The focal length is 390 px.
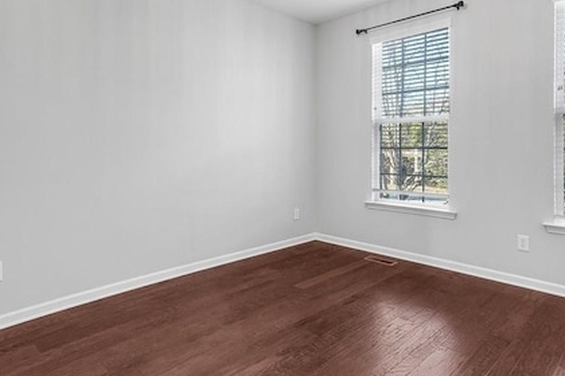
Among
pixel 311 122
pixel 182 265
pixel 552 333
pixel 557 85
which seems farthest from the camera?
pixel 311 122

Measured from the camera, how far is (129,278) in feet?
10.4

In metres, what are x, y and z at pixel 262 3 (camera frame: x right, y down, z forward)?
(-0.19, -1.90, 3.85)

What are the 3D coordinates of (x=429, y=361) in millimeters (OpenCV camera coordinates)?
(770, 899, 2009)

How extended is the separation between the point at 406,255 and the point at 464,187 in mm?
909

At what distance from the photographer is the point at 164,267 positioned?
11.1 ft

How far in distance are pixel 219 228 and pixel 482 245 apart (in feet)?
7.74

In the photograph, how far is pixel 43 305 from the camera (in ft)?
8.97

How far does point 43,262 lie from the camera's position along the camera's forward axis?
2729 millimetres

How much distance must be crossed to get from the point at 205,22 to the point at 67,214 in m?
1.98

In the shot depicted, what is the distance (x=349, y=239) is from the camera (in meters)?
4.35

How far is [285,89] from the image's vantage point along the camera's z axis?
4242 millimetres

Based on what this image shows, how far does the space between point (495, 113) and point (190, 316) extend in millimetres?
2811

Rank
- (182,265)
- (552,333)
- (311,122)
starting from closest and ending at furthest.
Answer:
(552,333)
(182,265)
(311,122)

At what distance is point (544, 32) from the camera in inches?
107

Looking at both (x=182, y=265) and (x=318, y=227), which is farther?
(x=318, y=227)

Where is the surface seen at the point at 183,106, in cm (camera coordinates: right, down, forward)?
(-85, -72, 339)

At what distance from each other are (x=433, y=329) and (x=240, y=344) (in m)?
1.16

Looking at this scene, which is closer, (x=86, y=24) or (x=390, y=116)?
(x=86, y=24)

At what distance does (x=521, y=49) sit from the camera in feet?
9.35

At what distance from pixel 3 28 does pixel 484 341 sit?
11.3ft

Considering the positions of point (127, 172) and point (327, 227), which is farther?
point (327, 227)

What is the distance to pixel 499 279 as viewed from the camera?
3112mm
